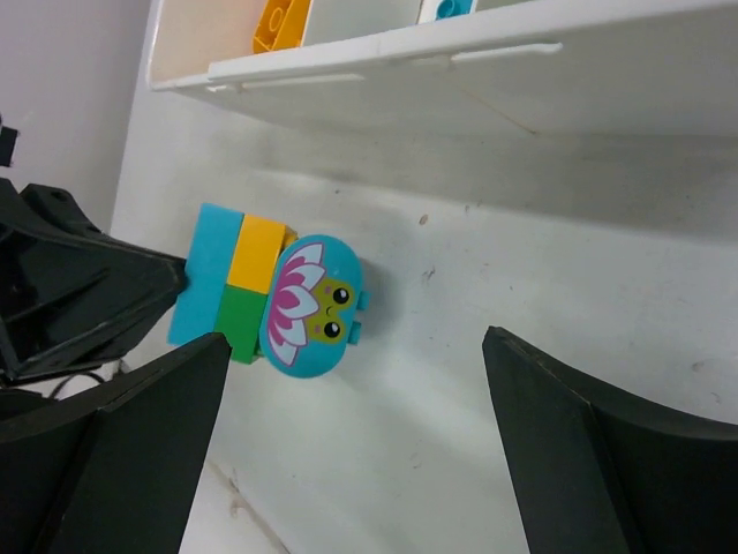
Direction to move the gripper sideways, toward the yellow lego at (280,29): left.
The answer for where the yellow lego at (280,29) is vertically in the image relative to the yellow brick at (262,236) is up.
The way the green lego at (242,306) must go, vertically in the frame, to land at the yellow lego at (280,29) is up.
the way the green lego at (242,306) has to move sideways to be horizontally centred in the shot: right.
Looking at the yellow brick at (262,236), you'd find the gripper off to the right in this shot.
